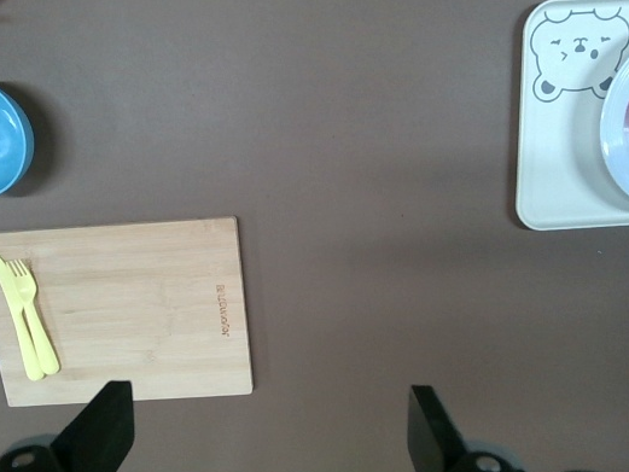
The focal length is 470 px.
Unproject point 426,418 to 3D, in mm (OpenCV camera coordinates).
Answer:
(31, 50, 129)

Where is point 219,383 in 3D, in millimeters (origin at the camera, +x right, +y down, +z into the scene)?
(-127, 195, 617)

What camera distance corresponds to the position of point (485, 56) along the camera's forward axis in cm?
54.8

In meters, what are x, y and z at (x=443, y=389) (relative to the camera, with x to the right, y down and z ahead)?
(0.176, 0.209, 0.642)

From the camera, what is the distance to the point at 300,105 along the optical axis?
1.813 ft

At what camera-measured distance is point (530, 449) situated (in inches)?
26.28

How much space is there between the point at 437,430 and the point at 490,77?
0.52 m

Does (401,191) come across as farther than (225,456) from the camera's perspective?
No

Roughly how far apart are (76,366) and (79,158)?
27.1 cm

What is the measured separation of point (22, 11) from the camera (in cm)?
51.7

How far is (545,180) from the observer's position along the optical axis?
0.58 meters

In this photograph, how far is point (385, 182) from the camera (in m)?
0.58

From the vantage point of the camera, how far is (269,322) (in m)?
0.61

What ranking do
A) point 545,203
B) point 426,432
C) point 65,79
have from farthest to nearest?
1. point 545,203
2. point 65,79
3. point 426,432

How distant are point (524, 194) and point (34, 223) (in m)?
0.61

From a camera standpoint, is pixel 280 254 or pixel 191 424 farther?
pixel 191 424

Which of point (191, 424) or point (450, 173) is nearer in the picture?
point (450, 173)

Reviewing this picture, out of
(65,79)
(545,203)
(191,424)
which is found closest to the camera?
(65,79)

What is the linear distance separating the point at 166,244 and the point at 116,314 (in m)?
0.12

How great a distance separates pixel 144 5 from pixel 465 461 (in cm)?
56.6

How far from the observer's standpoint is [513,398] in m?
0.65

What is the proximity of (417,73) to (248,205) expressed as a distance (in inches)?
10.05

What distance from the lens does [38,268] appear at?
1.871 feet
